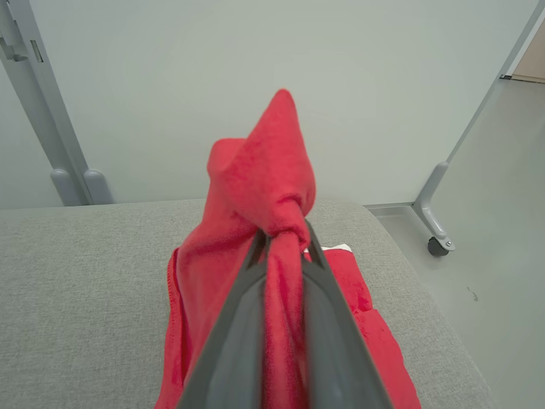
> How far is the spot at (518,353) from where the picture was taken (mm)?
I'd estimate 677 millimeters.
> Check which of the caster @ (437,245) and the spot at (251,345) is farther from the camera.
The caster @ (437,245), I'd say.
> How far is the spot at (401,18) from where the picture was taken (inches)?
The camera is 20.8 inches from the spot at (401,18).
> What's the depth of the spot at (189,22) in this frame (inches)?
Close to 18.4 inches.
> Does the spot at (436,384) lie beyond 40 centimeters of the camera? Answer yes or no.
no
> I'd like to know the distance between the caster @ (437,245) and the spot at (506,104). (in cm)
Approximately 185.8 centimeters.
